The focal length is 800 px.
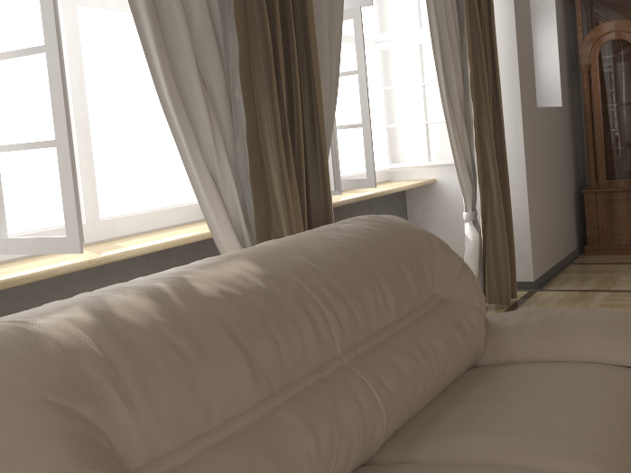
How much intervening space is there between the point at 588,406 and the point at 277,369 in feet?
2.52

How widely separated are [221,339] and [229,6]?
1.62 m

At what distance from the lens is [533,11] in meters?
6.29

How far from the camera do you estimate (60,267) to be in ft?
8.97

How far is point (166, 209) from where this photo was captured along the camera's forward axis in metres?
3.72

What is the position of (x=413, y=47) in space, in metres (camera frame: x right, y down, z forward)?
(0.69, -1.34, 5.57)

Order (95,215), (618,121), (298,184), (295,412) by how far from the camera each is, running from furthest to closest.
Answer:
1. (618,121)
2. (95,215)
3. (298,184)
4. (295,412)

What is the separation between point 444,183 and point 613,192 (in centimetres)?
169

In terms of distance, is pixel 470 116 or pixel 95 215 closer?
pixel 95 215

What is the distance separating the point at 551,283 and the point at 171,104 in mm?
3790

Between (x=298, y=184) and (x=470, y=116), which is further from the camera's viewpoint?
(x=470, y=116)

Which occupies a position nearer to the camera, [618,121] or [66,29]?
[66,29]

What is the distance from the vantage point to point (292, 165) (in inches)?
113

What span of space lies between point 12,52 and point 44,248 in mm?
582

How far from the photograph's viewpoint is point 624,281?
5406mm

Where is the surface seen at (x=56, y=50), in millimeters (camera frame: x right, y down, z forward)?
(-731, -528, 2294)

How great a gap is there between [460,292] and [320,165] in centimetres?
93

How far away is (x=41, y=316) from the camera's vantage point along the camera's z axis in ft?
4.51

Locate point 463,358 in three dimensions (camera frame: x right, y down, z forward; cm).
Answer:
(40, 33, 218)

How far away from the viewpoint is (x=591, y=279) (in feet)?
18.3

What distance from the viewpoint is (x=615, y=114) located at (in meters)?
6.31

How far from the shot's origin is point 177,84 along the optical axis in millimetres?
2575

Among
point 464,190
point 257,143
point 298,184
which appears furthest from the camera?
point 464,190
